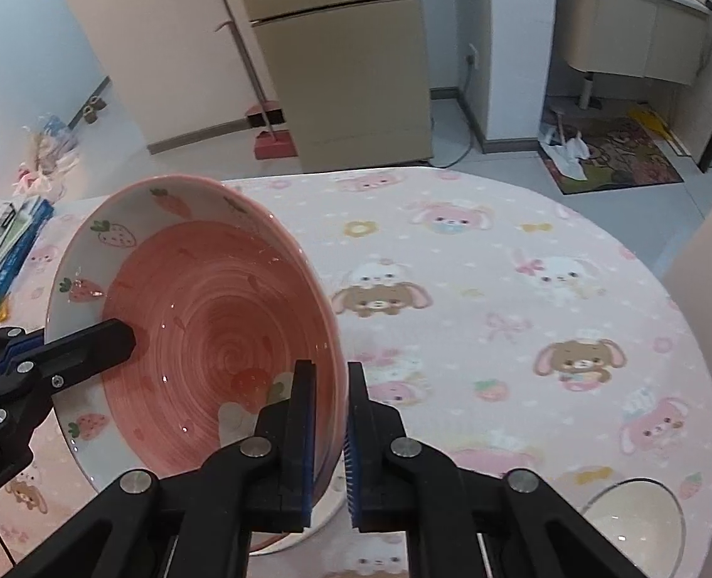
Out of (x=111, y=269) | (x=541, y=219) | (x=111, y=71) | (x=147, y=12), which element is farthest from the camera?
(x=111, y=71)

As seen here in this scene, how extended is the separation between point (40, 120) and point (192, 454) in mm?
3283

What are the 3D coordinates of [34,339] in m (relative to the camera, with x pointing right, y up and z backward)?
(-0.128, -0.022, -0.115)

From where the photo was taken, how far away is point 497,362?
0.323 m

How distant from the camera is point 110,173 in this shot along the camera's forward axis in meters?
1.868

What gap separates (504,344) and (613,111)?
2014 millimetres

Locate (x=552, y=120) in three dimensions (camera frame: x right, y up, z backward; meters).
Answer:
(0.955, 0.781, -1.542)

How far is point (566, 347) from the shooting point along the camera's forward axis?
31.9cm

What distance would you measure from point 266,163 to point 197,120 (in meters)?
0.512

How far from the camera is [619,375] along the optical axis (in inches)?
11.58

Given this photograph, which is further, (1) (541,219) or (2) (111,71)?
(2) (111,71)

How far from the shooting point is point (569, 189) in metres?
1.332

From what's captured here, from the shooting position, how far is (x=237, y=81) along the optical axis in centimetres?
153.3

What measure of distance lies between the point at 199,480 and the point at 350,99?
1.314m

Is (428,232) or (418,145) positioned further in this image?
(418,145)

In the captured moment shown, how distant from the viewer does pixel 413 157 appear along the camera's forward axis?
4.683 ft

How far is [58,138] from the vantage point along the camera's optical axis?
6.740ft
